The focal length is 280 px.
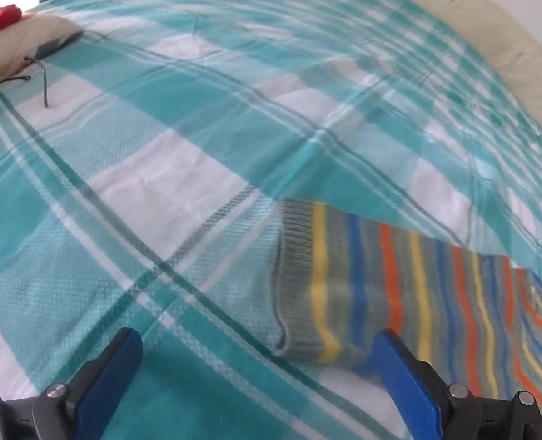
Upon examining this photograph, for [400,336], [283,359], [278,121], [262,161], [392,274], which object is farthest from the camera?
[278,121]

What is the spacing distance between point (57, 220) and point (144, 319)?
0.265ft

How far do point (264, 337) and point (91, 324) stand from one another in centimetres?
8.4

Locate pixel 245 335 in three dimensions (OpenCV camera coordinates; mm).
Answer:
(-12, 55, 125)

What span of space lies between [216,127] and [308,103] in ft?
0.348

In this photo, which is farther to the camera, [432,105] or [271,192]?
[432,105]

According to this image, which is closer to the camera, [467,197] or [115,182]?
[115,182]

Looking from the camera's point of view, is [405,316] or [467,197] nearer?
[405,316]

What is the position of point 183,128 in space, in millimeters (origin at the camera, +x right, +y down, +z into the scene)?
(-63, -69, 193)

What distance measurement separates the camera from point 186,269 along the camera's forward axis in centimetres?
13.5

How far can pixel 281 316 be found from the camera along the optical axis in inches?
5.30

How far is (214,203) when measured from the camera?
0.162m

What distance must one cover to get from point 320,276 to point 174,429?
0.110 metres

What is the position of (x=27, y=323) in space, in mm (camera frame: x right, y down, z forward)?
(-120, 47, 92)

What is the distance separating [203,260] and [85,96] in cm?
19.8

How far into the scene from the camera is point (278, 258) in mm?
153

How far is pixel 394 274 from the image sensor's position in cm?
16.7

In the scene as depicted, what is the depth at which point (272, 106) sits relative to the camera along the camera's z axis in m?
0.236

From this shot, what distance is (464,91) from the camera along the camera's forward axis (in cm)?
72.2

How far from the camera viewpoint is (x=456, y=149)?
329 mm

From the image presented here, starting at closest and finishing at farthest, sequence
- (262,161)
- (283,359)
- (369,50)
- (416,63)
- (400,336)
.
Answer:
(283,359) < (400,336) < (262,161) < (369,50) < (416,63)

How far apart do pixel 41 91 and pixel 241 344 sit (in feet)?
0.993

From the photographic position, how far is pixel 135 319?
113mm
